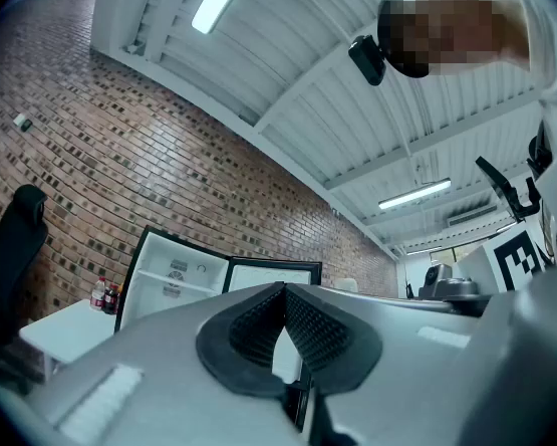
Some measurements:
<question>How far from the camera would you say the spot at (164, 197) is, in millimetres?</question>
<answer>about 853 millimetres</answer>
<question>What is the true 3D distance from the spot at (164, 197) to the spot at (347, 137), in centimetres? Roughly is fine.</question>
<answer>about 209 centimetres</answer>
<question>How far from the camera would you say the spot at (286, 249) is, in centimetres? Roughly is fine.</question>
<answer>about 148 centimetres</answer>
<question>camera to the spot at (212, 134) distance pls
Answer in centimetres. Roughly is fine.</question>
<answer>about 119 centimetres</answer>
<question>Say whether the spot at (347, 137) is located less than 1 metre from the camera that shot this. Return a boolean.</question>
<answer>false</answer>
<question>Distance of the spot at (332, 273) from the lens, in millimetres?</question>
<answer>about 1939 millimetres</answer>
